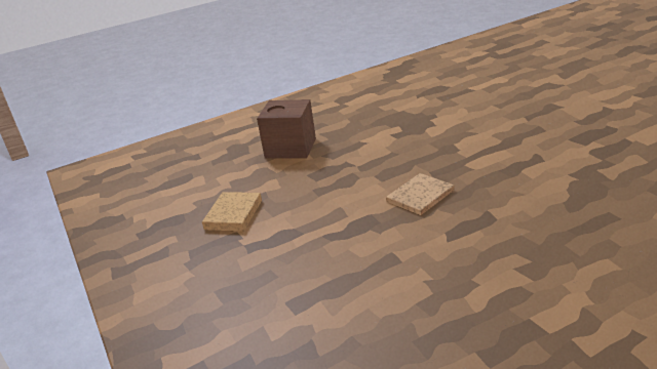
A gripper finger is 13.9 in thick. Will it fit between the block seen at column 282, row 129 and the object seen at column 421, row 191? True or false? False
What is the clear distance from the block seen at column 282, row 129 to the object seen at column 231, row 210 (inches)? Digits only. 4.4
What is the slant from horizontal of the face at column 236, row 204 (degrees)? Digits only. 0
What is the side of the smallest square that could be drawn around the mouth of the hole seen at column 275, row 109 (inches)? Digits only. 1.0
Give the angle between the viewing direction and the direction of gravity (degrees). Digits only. 59
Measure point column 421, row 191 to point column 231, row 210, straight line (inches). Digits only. 9.4
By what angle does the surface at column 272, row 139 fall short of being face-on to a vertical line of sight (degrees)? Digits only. 90
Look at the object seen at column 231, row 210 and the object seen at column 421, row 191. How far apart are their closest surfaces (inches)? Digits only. 6.5
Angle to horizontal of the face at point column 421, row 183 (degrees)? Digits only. 0
